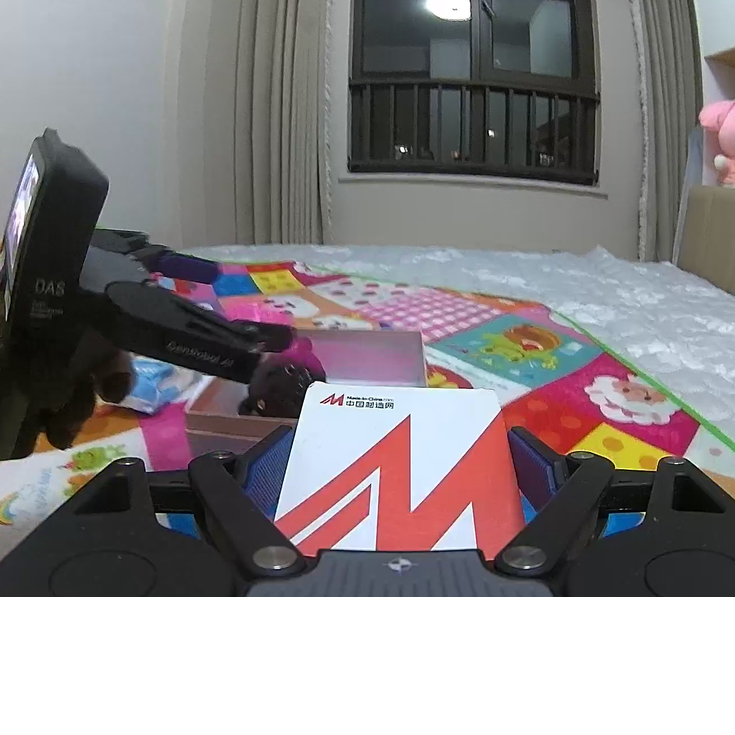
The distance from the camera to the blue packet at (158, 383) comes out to 0.4 metres.
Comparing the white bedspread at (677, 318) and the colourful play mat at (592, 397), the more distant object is the white bedspread.
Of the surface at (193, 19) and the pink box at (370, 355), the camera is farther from the surface at (193, 19).
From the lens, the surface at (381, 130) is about 2.2 metres away.
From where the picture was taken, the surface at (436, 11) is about 2.0 metres away.
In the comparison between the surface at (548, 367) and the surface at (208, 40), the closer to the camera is the surface at (548, 367).
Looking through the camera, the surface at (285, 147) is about 2.1 metres away.
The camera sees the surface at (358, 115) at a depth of 2.2 metres.
